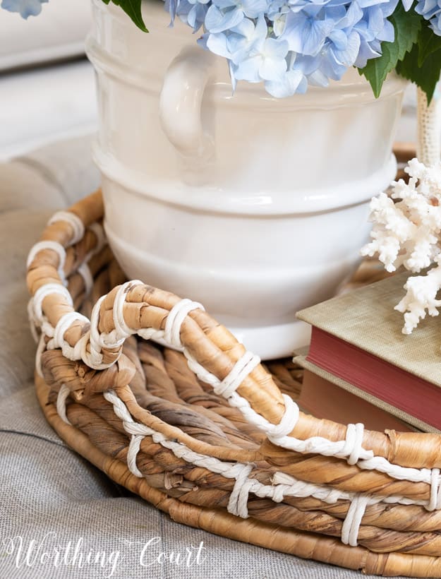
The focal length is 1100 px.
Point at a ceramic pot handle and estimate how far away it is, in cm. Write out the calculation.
Position in the image: (186, 104)
Edge pixels: (186, 49), (186, 156)
Size in the image = 156 - 49 = 107 px
Real size ≈ 7.1 cm
Depth = focal length · real size / size in the image = 1100 · 7.1 / 107 = 73.0 cm
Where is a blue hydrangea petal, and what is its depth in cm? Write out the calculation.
Position in the image: (222, 19)
Edge pixels: (204, 22), (243, 15)
Size in the image = √((243 - 204)² + (22 - 15)²) = 40 px
Real size ≈ 2.4 cm
Depth = focal length · real size / size in the image = 1100 · 2.4 / 40 = 66.0 cm
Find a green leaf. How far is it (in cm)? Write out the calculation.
Position in the image: (393, 49)
Edge pixels: (372, 89), (414, 12)
Size in the image = √((414 - 372)² + (89 - 12)²) = 88 px
Real size ≈ 5.7 cm
Depth = focal length · real size / size in the image = 1100 · 5.7 / 88 = 71.2 cm
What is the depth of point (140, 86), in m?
0.79
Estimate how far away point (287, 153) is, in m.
0.79
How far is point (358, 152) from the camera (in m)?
0.82
